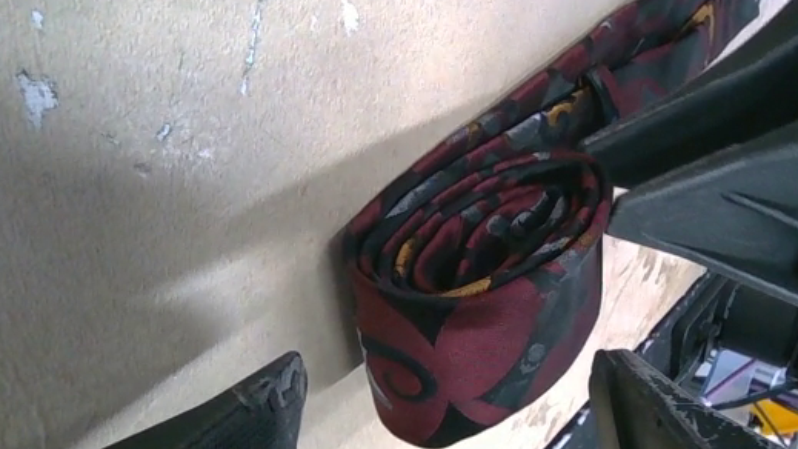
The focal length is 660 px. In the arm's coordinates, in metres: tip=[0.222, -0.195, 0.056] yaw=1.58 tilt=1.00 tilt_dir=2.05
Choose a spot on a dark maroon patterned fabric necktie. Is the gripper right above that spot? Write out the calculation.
Dark maroon patterned fabric necktie: at (474, 259)
Spot straight below the gripper: (401, 339)
Offset right in the image ~ 0.033 m
Offset up in the image ~ 0.008 m
Image right, in the arm's axes = (cos(yaw), sin(yaw)) = (cos(1.58), sin(1.58)) = (-0.009, 1.000)
Image up, in the arm's axes = (-sin(yaw), cos(yaw)) = (-1.000, -0.009)
Move = offset right * image right + offset up * image up = 0.033 * (-0.009, 1.000) + 0.008 * (-1.000, -0.009) = (-0.008, 0.033) m
Goal = tip + move = (0.222, -0.195) + (-0.008, 0.033) = (0.214, -0.162) m
Length of the move = sqrt((-0.008)**2 + 0.033**2) = 0.034 m
Lined up (within 0.02 m)? 0.034 >= 0.02, so no
